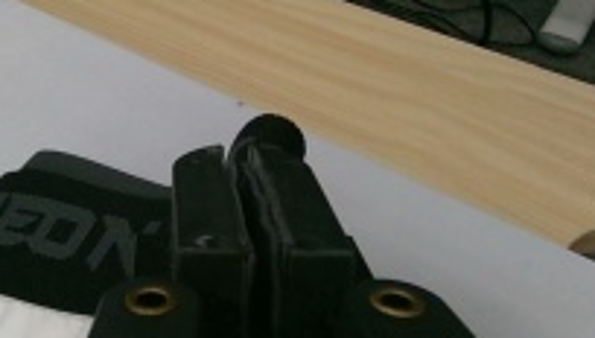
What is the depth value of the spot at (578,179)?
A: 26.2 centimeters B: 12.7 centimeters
A
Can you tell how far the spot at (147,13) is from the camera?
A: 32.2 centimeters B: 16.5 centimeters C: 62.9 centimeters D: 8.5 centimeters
A
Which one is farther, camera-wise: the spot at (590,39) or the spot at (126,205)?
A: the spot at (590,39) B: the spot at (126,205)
A
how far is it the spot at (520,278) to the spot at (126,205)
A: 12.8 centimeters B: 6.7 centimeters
A
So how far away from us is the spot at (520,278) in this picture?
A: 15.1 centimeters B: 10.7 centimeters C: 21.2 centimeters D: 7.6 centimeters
C
